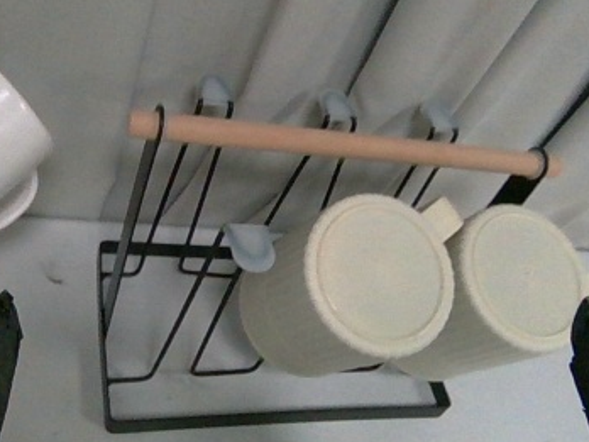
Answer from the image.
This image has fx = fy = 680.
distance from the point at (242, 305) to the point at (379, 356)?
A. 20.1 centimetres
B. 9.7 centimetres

B

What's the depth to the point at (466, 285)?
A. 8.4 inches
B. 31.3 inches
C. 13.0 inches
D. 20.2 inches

C

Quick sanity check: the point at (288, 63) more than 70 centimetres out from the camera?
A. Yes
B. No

B

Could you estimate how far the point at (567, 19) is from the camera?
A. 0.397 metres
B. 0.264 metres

A

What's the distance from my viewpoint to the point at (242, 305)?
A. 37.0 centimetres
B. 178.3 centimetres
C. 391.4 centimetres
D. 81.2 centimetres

A

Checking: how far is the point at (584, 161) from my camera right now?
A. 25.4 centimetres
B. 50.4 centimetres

B

